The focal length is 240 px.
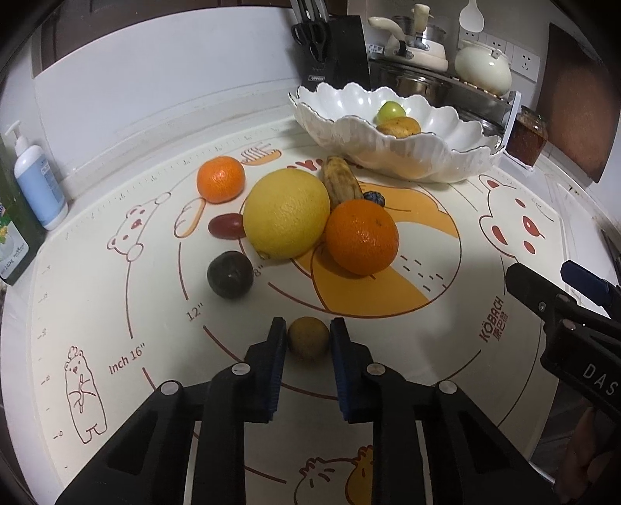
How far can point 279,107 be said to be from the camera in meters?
0.434

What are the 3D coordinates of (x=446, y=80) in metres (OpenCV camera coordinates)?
(0.315, -0.417, 0.354)

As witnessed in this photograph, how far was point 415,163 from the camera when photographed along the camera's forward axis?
182 millimetres

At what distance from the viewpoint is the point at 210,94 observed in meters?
0.334

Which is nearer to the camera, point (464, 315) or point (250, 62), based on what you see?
point (464, 315)

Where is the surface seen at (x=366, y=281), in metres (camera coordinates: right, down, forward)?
(0.038, 0.011, 0.152)

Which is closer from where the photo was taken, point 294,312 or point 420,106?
point 294,312

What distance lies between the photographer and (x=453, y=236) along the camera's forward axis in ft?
0.597

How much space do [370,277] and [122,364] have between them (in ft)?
0.574

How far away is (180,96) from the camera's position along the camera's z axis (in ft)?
0.973

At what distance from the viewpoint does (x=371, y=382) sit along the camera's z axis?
7.2 cm

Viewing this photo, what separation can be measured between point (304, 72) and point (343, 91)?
147mm

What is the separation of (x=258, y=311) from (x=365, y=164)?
172 millimetres

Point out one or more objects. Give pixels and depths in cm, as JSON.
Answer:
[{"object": "big lemon", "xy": [286, 214], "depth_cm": 12.9}, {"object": "small brownish round fruit", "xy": [307, 337], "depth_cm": 11.0}, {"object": "brown banana", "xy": [342, 181], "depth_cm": 18.4}, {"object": "printed mat", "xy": [446, 334], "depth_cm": 12.6}]

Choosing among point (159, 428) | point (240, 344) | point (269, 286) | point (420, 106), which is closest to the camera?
point (159, 428)

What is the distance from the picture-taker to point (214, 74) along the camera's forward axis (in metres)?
0.310

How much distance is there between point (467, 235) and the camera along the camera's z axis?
0.184 metres

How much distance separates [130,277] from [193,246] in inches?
2.35
